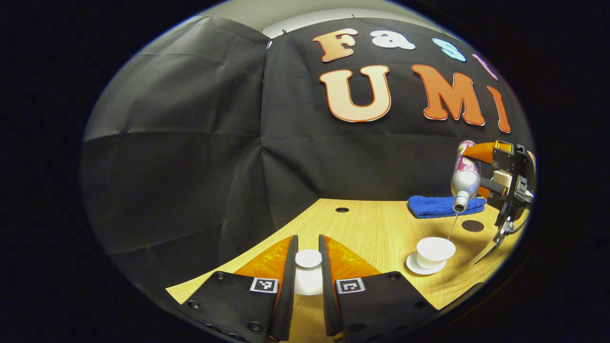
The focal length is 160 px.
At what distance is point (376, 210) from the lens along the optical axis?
1.795 ft

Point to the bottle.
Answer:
(464,178)

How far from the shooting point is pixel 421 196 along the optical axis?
0.521m

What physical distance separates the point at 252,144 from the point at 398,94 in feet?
2.319

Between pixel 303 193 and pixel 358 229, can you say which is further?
pixel 303 193

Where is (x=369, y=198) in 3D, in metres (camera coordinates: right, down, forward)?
(0.292, 0.128, 0.660)

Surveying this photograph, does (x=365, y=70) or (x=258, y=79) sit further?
(x=258, y=79)

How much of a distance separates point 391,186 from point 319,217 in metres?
0.361

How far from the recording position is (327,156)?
685 millimetres

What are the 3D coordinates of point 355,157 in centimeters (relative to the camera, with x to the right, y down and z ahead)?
(21.5, -8.1, 63.6)

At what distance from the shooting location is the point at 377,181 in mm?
624

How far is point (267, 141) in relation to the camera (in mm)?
749

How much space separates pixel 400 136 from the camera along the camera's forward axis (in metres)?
0.529

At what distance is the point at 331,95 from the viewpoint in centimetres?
61.5

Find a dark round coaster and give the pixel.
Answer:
(472, 225)

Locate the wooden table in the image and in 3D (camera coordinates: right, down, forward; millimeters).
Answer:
(371,228), at (198, 187, 402)

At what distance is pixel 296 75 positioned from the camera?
0.646 m

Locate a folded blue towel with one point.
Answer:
(443, 206)

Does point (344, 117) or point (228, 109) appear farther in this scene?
point (344, 117)

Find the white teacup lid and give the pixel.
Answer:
(308,258)

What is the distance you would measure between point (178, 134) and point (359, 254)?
2.005 feet

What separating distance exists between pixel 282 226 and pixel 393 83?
1023 mm
